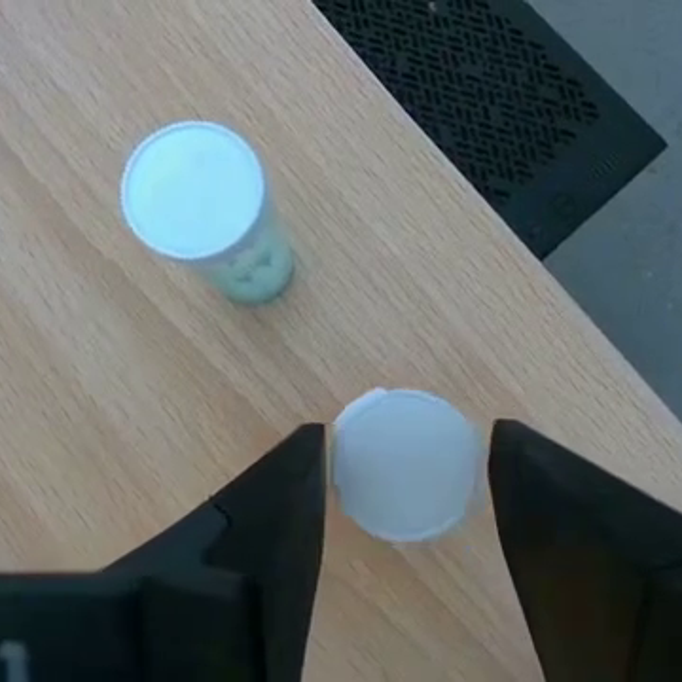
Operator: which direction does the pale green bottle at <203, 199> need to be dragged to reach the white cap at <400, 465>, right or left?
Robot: Right
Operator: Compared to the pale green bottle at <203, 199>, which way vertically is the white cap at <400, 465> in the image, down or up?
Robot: Down
